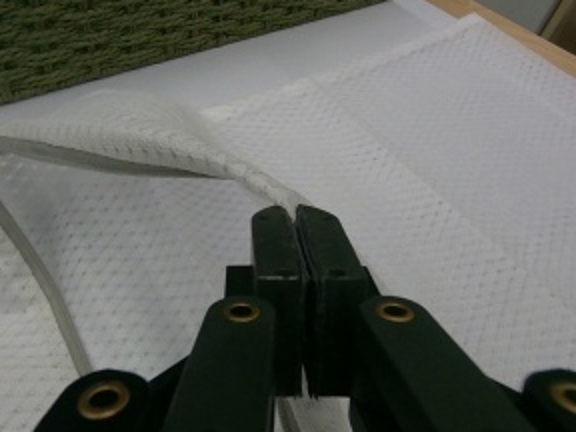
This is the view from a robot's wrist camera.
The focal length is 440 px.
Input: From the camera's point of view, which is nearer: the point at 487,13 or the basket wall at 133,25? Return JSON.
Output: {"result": "basket wall at 133,25"}
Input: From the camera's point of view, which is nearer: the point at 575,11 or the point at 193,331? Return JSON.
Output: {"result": "point at 193,331"}
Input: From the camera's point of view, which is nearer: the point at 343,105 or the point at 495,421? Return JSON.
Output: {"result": "point at 495,421"}
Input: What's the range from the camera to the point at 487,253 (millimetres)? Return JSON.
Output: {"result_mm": 237}
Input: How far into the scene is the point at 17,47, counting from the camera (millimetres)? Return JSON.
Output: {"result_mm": 245}
